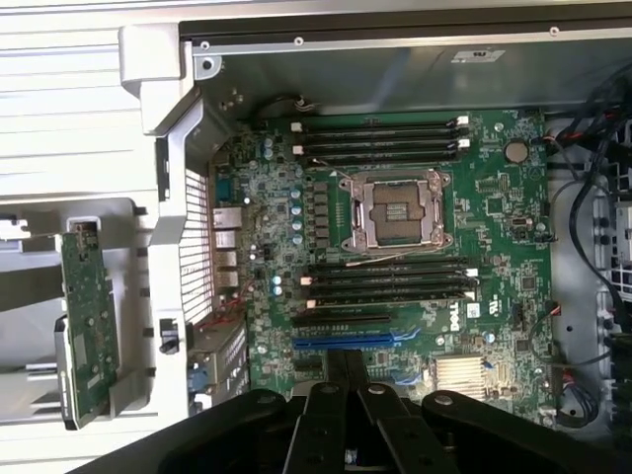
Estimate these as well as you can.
Operator: Is the surface at (x=227, y=460) located more distant from the camera compared to the surface at (x=96, y=220)? Reply YES or NO.
Robot: NO
Operator: What depth would a depth sensor at the camera report for the surface at (x=111, y=72)? Answer in a sentence.
Robot: Measured from the camera, the surface at (x=111, y=72) is 0.375 m away.
Operator: Please determine how far apart the surface at (x=227, y=460) and the surface at (x=111, y=312) are. Answer in a sentence.
Robot: The distance separating the surface at (x=227, y=460) and the surface at (x=111, y=312) is roughly 0.311 m.
Operator: how far the surface at (x=111, y=72) from the surface at (x=521, y=99)
Answer in a sentence.
Robot: Between the surface at (x=111, y=72) and the surface at (x=521, y=99), the distance is 0.383 m.
Operator: Find the depth of the surface at (x=111, y=312). Answer in a sentence.
Robot: The depth of the surface at (x=111, y=312) is 0.356 m.
